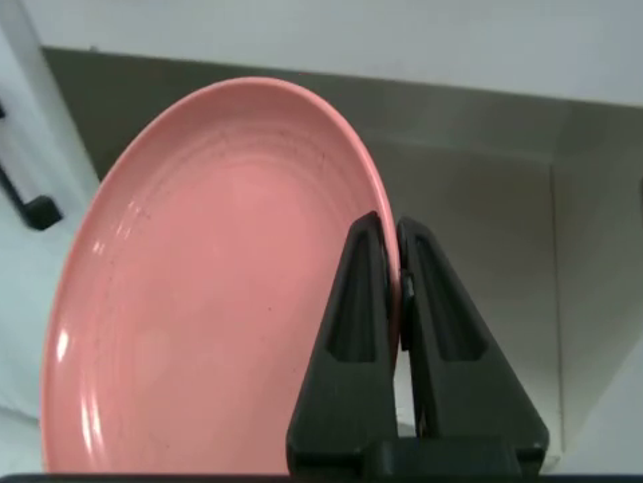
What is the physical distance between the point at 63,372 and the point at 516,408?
18.2 cm

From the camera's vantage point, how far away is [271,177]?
0.523ft

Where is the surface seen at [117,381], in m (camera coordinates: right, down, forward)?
(-0.081, 0.056, 0.183)

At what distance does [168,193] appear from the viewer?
185 mm

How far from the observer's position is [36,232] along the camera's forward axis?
0.384m

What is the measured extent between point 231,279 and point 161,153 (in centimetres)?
6.0

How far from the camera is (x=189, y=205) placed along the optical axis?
18.0 centimetres

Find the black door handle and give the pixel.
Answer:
(39, 212)

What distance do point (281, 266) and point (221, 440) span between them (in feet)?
0.204

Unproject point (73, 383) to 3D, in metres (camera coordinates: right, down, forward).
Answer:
(-0.100, 0.057, 0.186)

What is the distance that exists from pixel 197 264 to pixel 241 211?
1.13 inches

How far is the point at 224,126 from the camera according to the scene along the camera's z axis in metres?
0.167

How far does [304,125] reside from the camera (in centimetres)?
14.5

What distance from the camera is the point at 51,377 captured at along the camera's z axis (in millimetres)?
185

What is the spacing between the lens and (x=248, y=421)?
0.488 feet
